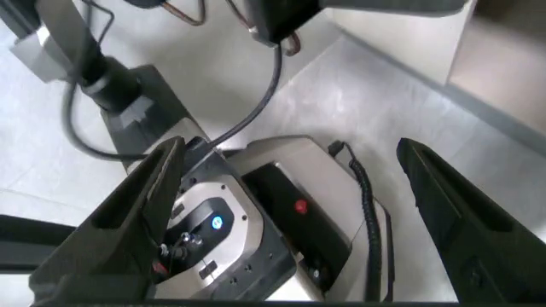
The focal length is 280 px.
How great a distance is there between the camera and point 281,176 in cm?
76.5

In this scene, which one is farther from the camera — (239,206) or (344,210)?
(344,210)

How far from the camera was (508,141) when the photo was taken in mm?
711

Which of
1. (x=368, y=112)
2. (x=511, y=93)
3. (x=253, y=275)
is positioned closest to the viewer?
(x=253, y=275)

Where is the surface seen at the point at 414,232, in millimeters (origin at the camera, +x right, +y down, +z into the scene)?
(359, 204, 709)

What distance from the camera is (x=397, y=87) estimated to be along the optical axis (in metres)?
0.87

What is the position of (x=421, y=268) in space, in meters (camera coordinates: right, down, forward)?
(0.363, 0.282, 0.679)

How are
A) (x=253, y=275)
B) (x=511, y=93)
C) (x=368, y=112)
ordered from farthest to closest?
(x=368, y=112) → (x=511, y=93) → (x=253, y=275)

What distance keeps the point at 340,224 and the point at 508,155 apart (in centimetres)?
45.5

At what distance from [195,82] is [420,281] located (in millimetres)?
795

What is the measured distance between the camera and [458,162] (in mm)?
733

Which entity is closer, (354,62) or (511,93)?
(511,93)

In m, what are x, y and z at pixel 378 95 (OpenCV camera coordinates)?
(0.333, -0.179, 0.883)

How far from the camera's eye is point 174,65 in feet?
2.53

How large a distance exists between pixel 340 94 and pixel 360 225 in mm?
455

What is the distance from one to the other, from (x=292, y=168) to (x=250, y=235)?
1.135 feet

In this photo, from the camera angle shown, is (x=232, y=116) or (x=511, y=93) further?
(x=232, y=116)

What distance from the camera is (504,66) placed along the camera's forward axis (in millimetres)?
644

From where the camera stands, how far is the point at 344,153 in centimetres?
84.0

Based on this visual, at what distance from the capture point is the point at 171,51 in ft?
2.41

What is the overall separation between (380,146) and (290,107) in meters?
0.34

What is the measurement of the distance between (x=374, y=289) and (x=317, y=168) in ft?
1.02

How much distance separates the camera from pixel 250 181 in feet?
2.54
